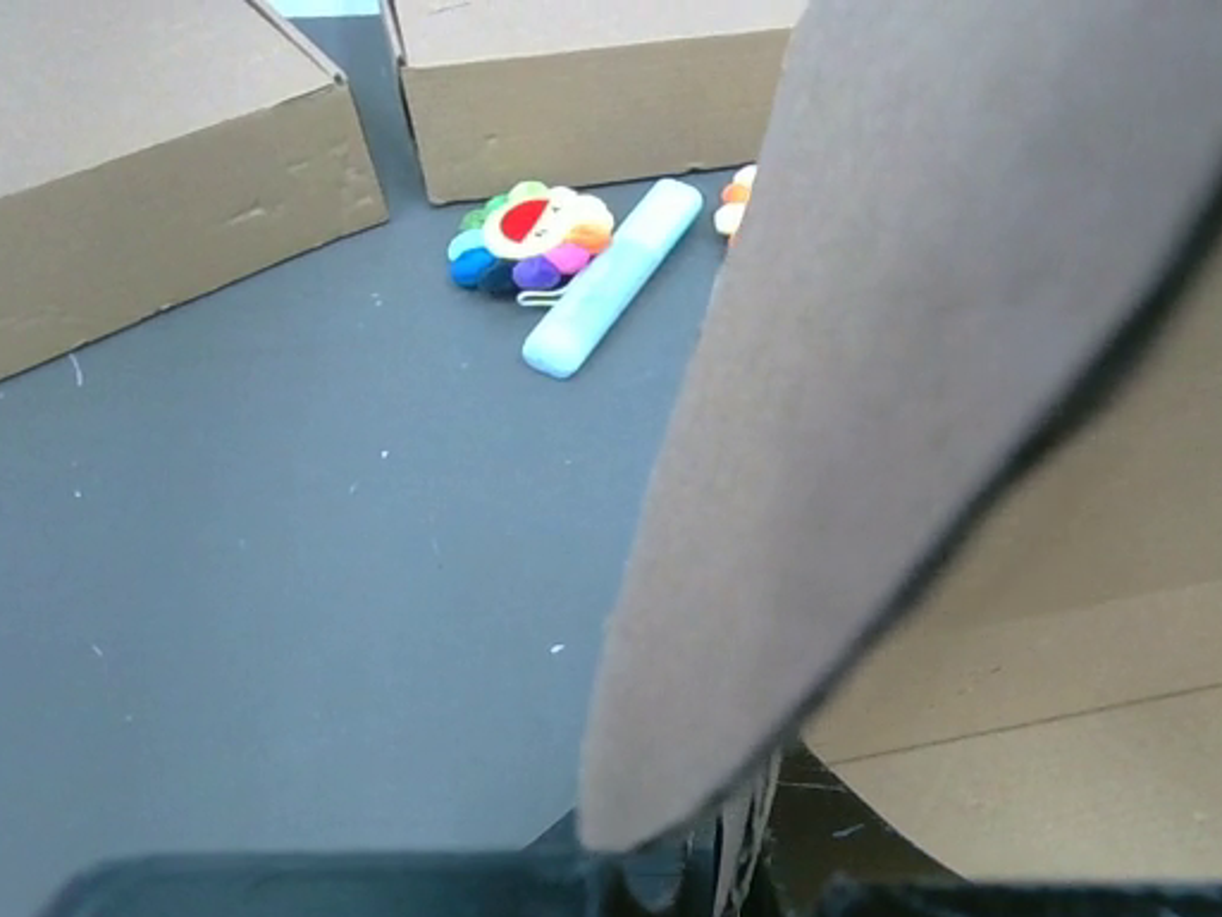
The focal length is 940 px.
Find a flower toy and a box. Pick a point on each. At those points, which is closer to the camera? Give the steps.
Flower toy: at (535, 237), depth ~ 38.6 cm
Box: at (158, 149), depth ~ 33.9 cm
Comparison: 33.9 < 38.6
Answer: box
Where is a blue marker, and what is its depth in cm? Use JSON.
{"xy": [605, 287], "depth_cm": 37.6}
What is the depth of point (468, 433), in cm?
34.9
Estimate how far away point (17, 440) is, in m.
0.34
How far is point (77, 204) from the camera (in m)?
0.33
